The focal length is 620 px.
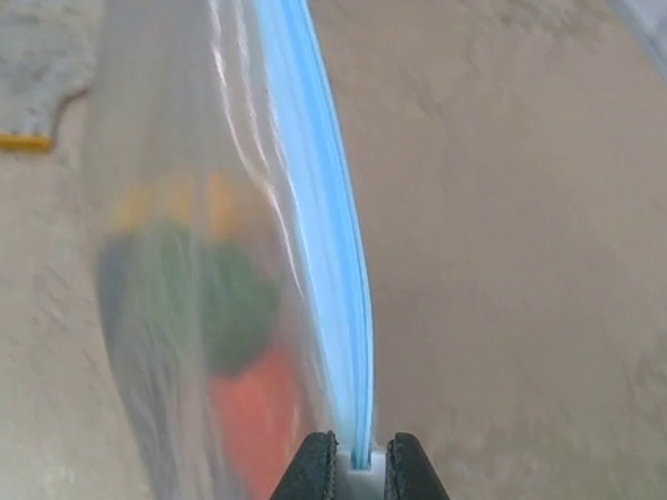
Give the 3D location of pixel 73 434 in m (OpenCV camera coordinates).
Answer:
(-0.152, 0.108, 0.364)

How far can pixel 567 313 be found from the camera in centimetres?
44.7

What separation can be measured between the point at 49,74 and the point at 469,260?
36.5cm

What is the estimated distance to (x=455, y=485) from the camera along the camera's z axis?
14.66 inches

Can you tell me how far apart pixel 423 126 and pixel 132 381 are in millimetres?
316

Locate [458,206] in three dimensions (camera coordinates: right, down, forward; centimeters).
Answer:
(10.0, -3.4, 49.0)

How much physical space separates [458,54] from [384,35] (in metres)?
0.07

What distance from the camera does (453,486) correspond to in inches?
14.63

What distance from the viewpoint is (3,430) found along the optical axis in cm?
36.1

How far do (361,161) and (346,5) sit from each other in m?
0.20

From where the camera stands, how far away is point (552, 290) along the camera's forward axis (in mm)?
457

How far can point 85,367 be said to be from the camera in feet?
1.27

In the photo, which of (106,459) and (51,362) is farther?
(51,362)

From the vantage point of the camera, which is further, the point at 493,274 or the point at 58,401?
the point at 493,274

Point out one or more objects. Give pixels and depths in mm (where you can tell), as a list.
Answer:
- light-blue zipper (326,183)
- clear zip-top bag (194,120)
- food (224,340)
- white glove (21,74): 500 mm

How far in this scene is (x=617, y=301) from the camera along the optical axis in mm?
459

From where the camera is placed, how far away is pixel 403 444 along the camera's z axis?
0.09 meters
